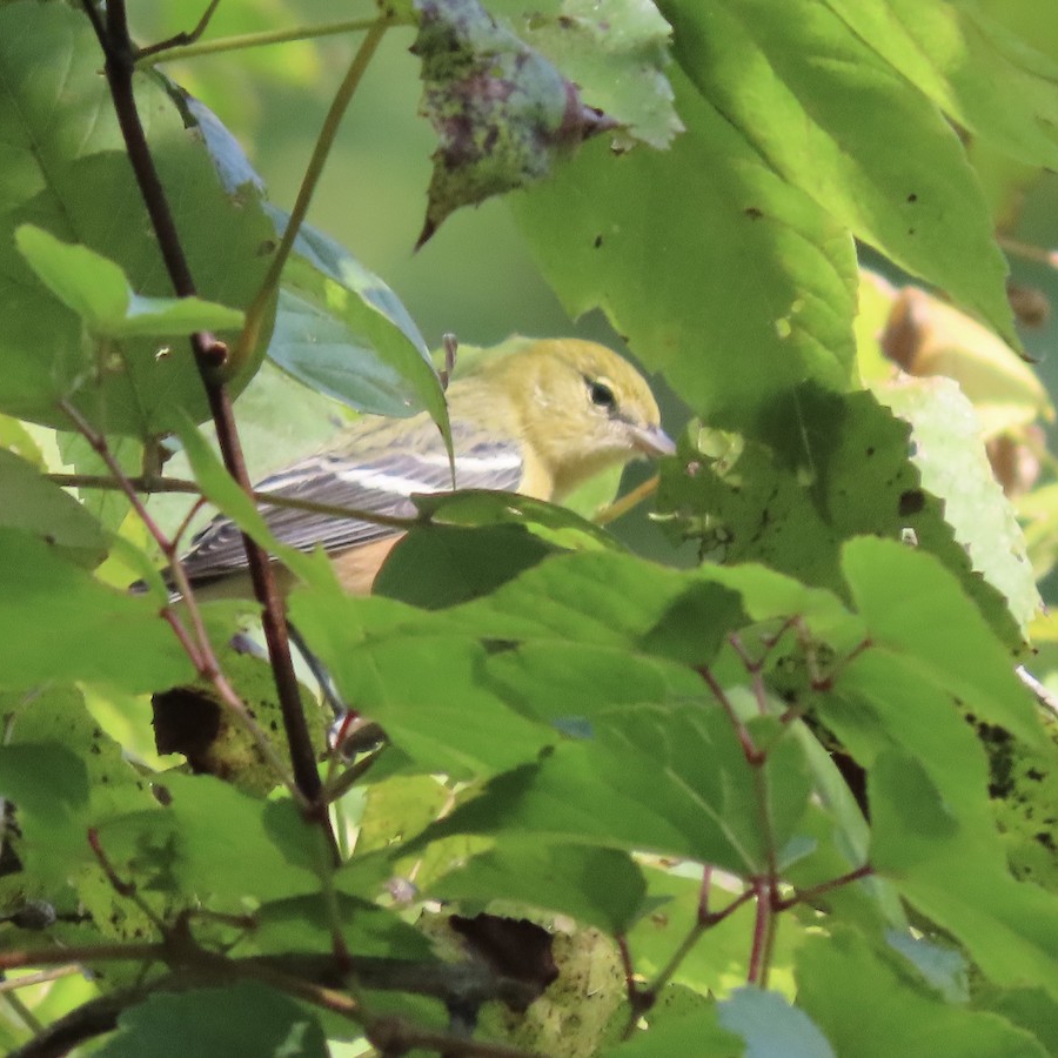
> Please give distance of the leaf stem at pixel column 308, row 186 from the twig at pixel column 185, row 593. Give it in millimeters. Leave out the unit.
91
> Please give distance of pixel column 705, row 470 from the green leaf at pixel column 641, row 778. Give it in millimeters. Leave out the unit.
155
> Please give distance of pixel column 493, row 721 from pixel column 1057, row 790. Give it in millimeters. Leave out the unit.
172
